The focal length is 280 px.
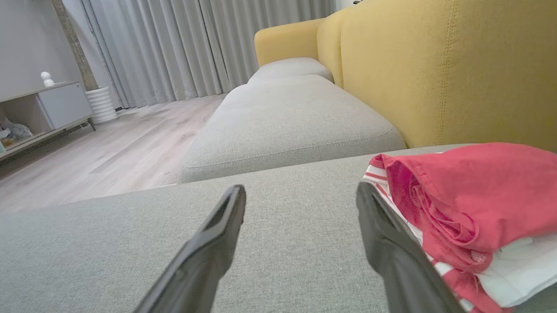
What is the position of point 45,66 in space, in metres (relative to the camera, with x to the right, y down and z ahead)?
(-2.285, -0.888, 2.814)

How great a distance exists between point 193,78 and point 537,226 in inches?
154.90

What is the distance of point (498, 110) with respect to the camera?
0.511 m

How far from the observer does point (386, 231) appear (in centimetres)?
8.0

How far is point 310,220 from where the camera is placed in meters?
0.291

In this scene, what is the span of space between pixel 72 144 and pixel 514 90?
3.019 metres

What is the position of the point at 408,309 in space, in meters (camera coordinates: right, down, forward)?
(0.031, 0.036, 0.061)

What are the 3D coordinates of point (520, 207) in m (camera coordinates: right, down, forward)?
(0.185, 0.039, 0.192)

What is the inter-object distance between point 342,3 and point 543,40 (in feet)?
8.886

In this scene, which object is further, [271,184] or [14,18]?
[14,18]

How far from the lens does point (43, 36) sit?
112.36 inches

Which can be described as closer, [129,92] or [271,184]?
[271,184]

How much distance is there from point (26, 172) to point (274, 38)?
7.442ft

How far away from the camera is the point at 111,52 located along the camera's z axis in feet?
11.973

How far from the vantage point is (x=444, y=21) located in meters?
0.490

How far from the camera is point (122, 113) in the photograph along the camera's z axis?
142.17 inches

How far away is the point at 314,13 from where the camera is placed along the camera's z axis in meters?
3.382

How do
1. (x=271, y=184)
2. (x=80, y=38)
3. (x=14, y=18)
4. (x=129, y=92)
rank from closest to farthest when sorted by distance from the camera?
1. (x=271, y=184)
2. (x=14, y=18)
3. (x=80, y=38)
4. (x=129, y=92)

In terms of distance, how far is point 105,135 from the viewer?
2620mm

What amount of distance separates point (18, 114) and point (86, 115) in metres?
0.522

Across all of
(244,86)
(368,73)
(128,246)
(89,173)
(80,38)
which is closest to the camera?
(128,246)

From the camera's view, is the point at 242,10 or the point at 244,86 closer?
the point at 244,86

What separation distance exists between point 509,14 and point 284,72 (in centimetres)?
147.9
